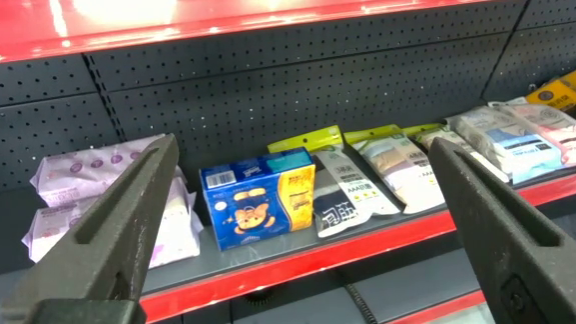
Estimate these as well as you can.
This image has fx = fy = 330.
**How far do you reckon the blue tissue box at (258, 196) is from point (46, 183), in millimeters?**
About 382 mm

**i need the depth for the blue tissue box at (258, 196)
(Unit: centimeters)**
About 47 cm

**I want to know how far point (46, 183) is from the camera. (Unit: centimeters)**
About 54 cm

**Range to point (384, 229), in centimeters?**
About 55 cm

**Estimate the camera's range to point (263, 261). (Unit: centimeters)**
About 52 cm

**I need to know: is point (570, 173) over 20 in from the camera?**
Yes

